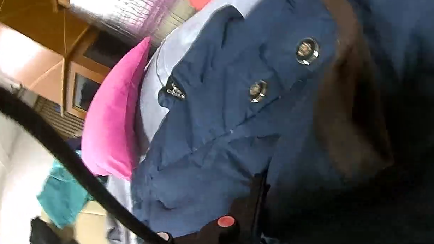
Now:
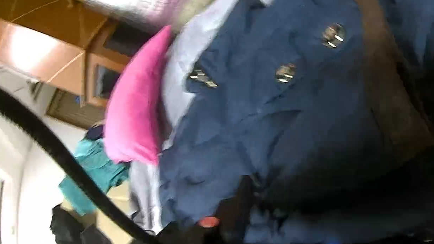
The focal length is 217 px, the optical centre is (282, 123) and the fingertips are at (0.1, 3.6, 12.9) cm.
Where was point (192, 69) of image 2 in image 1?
[167, 82]
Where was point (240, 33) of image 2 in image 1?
[217, 46]
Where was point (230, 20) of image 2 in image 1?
[208, 32]
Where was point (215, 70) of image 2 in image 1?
[189, 84]
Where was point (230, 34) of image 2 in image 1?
[206, 47]
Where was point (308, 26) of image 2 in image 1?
[280, 40]
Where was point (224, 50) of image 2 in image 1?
[200, 64]
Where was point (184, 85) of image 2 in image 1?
[159, 99]
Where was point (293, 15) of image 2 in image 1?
[269, 28]
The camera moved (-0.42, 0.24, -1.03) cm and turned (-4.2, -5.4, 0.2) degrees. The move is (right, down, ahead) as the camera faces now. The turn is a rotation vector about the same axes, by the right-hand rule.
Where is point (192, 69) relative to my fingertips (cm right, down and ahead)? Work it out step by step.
Same point in image 1: (167, 82)
Lens distortion: too large to triangulate
Depth ≈ 26.3 cm
Right of the camera ≈ -11.8 cm
Down from the camera ≈ -7.2 cm
Offset = (right, down, depth) − fingertips = (-11.8, -7.2, 26.3) − (0.1, 3.6, 12.9) = (-11.9, -10.8, 13.4) cm
If I closed now, would that point be between the fingertips? no
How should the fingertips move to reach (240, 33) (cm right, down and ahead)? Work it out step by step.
Same point in image 1: (217, 46)
Lens distortion: small
With the camera's turn undone = (217, 46) rotated by (4.2, 5.4, -0.2) degrees = (237, 30)
Parallax in x = 237 − 240 = -3 px, too small to triangulate
Depth ≈ 23.5 cm
Right of the camera ≈ -4.9 cm
Down from the camera ≈ -10.7 cm
Offset = (right, down, depth) − fingertips = (-4.9, -10.7, 23.5) − (0.1, 3.6, 12.9) = (-5.0, -14.3, 10.6) cm
If I closed now, would that point be between the fingertips? no
